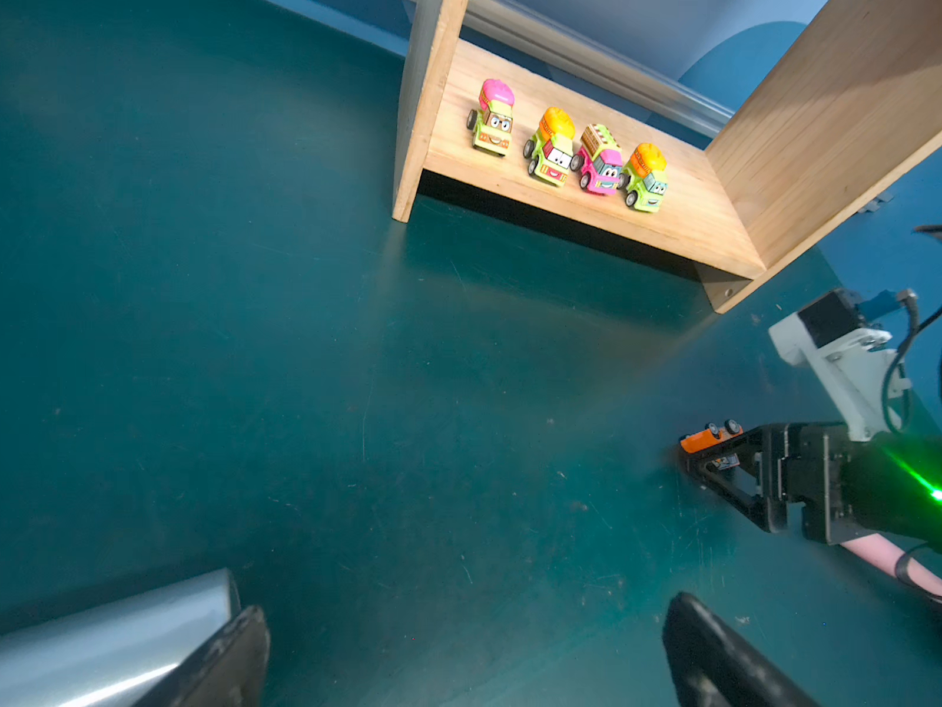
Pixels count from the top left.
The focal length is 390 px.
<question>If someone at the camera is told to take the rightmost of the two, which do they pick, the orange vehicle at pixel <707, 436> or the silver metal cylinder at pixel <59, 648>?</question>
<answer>The orange vehicle.</answer>
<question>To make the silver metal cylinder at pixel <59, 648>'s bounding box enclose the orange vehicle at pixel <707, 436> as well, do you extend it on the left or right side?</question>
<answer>Right.</answer>
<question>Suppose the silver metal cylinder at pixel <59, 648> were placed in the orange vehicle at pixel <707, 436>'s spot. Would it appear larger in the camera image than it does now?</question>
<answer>No.</answer>
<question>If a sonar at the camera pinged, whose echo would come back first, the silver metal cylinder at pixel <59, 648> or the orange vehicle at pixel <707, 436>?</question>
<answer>The silver metal cylinder.</answer>
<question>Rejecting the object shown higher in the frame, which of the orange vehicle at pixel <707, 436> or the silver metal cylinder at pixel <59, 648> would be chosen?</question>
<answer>The silver metal cylinder.</answer>
